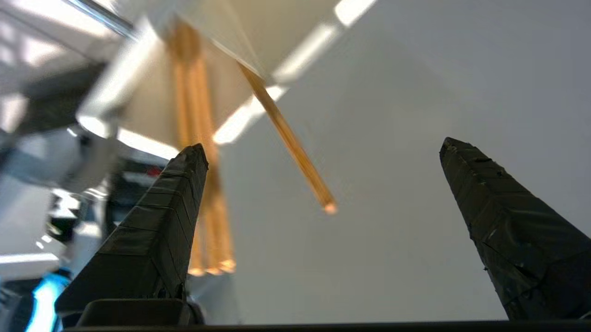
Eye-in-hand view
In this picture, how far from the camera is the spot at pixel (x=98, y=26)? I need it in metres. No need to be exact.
0.64 meters.
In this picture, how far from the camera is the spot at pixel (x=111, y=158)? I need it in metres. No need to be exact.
0.60 meters.
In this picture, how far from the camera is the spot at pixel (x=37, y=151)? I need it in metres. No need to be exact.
0.54 meters.
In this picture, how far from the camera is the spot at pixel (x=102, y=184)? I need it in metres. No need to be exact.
0.65 meters.
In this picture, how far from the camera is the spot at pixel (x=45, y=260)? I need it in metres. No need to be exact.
0.76 meters.
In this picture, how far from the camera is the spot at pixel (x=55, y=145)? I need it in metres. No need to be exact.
0.54 meters.
